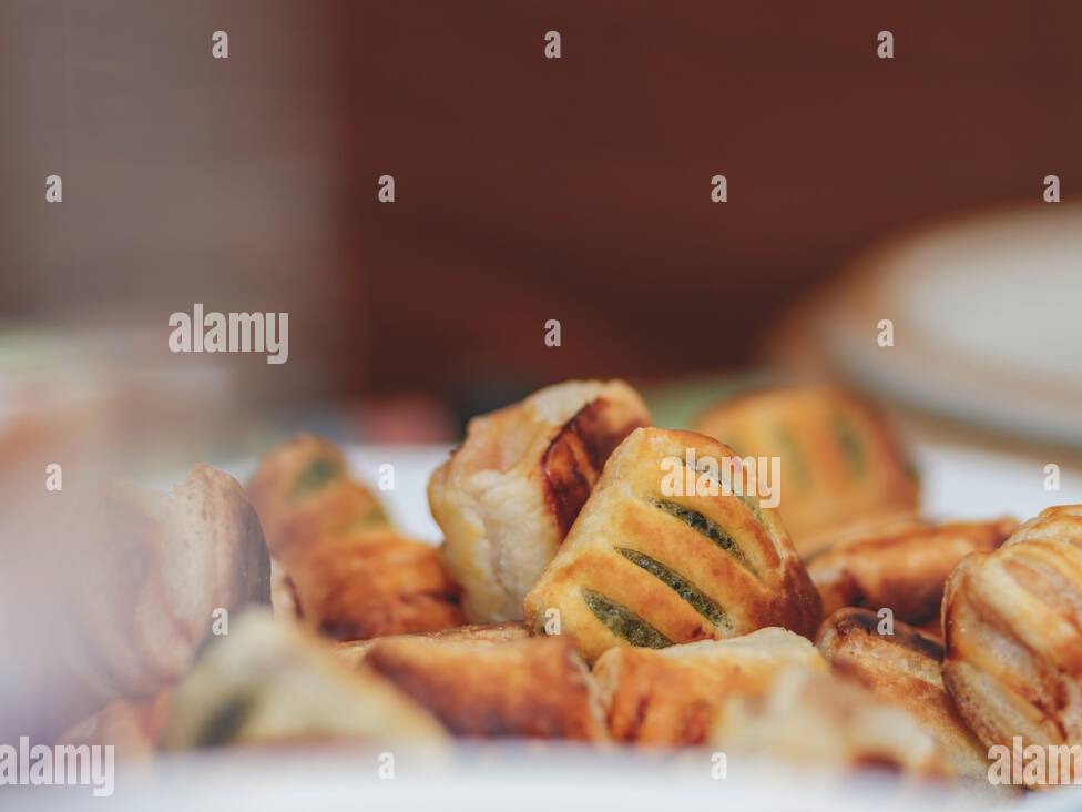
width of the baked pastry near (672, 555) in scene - 2 in
